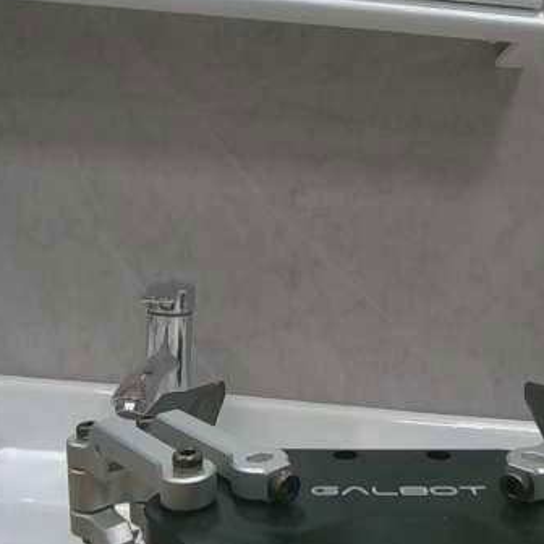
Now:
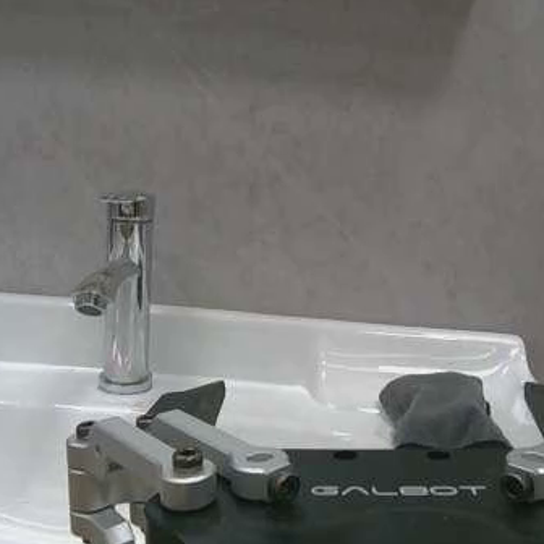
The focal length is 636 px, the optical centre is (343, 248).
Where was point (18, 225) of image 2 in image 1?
[58, 311]
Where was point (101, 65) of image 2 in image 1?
[142, 152]
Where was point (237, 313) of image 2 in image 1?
[276, 400]
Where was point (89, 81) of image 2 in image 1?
[131, 168]
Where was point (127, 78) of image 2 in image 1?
[168, 164]
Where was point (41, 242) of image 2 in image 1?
[80, 327]
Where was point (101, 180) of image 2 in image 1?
[140, 265]
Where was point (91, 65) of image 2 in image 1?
[133, 152]
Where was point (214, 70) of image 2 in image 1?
[255, 155]
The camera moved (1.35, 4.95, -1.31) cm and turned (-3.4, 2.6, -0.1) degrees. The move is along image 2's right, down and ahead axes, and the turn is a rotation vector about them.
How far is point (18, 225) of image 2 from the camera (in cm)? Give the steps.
Match in image 1: (58, 311)
Lens distortion: small
Without the rotation = (58, 311) rotated by (3.4, -2.6, 0.1) degrees = (24, 273)
Shift in y = 273 − 225 = 48 px
Pixels from centre = 273 − 248 = 25 px
Depth = (focal length × move down − pixels from centre × move ahead) ÷ shift = (636 × 4.95 − 25 × (-1.31)) ÷ 48 = (3148.2 − (-32.75)) ÷ 48 = 3180.95 ÷ 48 = 66.3 cm
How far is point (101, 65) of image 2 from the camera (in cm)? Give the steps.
Match in image 1: (142, 152)
Lens distortion: small
Without the rotation = (142, 152) rotated by (3.4, -2.6, 0.1) degrees = (108, 111)
Shift in y = 111 − 65 = 46 px
Pixels from centre = 111 − 248 = -137 px
Depth = (focal length × move down − pixels from centre × move ahead) ÷ shift = (636 × 4.95 − (-137) × (-1.31)) ÷ 46 = (3148.2 − 179.47) ÷ 46 = 2968.73 ÷ 46 = 64.5 cm
